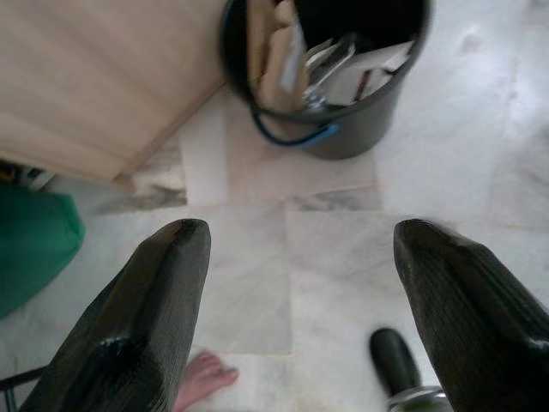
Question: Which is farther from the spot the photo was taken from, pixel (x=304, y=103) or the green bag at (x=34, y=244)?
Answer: green bag at (x=34, y=244)

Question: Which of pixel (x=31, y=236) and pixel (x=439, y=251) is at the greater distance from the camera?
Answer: pixel (x=31, y=236)

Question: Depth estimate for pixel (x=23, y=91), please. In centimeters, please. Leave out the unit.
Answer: 51.5

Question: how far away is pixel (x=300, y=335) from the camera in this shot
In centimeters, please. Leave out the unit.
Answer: 68.1

